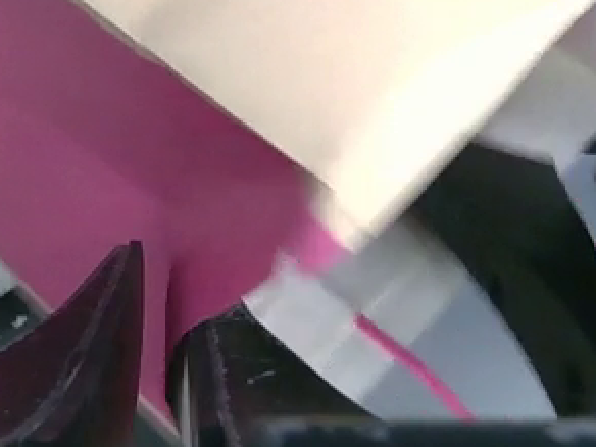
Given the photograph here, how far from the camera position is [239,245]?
0.12 metres

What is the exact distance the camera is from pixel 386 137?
0.10 meters

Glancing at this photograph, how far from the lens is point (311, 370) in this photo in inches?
3.60

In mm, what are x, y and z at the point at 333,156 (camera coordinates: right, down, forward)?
(4, -8, 101)

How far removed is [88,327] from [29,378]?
0.02 metres

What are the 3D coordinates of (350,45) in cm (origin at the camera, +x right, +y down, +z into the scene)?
(0.7, -2.4, 10.8)

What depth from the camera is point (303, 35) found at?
0.358 ft

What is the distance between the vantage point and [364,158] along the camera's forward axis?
10.1cm

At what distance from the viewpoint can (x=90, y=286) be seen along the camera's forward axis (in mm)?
119

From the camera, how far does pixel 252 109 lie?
10.4 cm

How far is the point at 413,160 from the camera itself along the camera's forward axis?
0.337ft

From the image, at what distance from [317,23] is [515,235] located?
10.6 cm

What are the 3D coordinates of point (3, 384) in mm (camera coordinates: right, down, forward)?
(-31, 17, 83)

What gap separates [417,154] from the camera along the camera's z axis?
0.338ft

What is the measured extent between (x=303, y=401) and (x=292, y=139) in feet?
0.11
